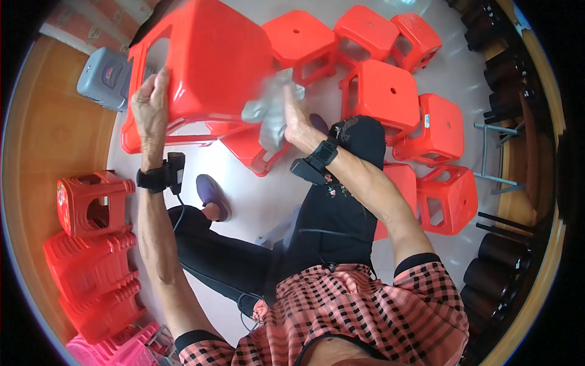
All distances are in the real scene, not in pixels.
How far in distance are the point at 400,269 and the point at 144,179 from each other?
1.293 ft

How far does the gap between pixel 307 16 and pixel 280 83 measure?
0.557 m

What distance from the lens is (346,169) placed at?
32.5 centimetres

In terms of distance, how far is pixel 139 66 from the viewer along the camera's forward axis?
253 millimetres

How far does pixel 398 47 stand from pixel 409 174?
2.970 ft

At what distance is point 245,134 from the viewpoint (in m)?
0.533

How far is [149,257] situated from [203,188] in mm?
639

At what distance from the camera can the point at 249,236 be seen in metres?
0.830

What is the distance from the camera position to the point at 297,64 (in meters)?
0.618

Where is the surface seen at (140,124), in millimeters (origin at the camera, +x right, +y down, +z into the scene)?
(-206, -70, 196)

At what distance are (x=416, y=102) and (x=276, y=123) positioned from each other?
1.958ft

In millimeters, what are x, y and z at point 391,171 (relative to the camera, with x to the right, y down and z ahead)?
(351, -10, 554)

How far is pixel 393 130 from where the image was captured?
2.386 feet

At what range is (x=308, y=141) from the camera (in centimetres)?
33.8

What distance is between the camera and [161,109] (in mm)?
201

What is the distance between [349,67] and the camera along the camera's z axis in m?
0.788

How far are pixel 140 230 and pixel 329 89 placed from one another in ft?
3.106

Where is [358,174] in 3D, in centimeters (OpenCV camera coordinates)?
(12.8, 0.1, 31.7)
